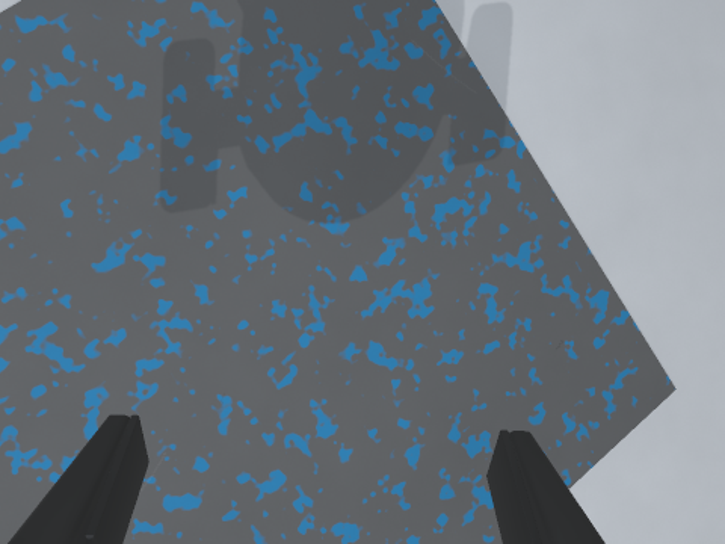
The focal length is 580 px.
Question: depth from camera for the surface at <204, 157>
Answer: ~8.7 inches

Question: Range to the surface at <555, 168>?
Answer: ~10.6 inches

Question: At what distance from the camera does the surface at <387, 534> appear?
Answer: ~9.7 inches

